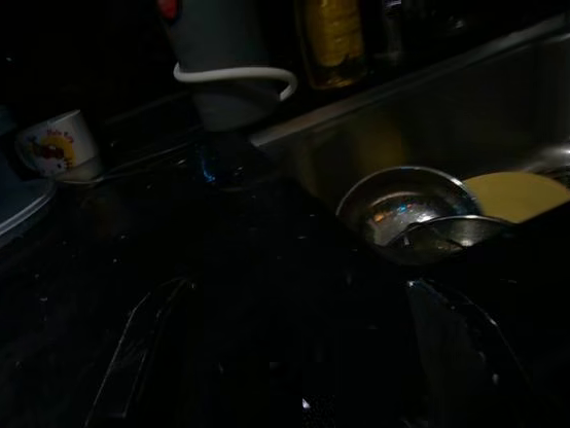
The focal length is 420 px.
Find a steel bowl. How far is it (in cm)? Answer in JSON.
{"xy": [428, 242], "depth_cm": 42.0}
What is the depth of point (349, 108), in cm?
54.8
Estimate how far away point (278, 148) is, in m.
0.52
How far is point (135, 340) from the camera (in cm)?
7.8
